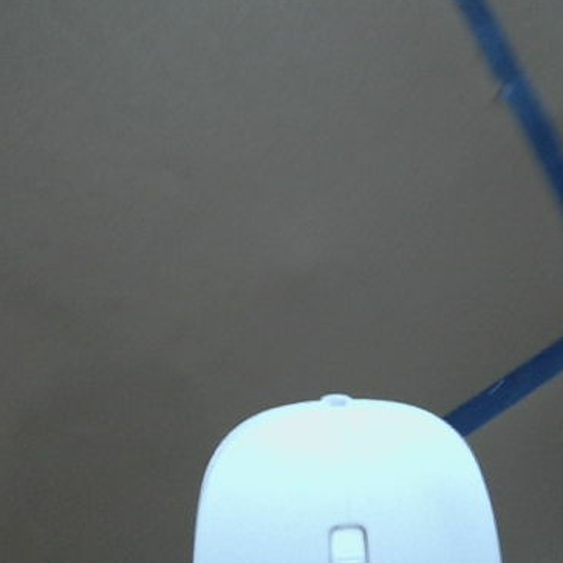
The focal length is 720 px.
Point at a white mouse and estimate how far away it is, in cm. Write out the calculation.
Position in the image: (348, 539)
Opposite edges: (197, 527), (494, 527)
Apparent size = 494 - 197 = 297 px
Physical size ~ 5.2 cm
Depth = focal length * physical size / apparent size = 720 * 5.2 / 297 = 12.6 cm
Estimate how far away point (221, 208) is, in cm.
21.9
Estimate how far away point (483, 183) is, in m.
0.232
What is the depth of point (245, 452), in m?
0.132
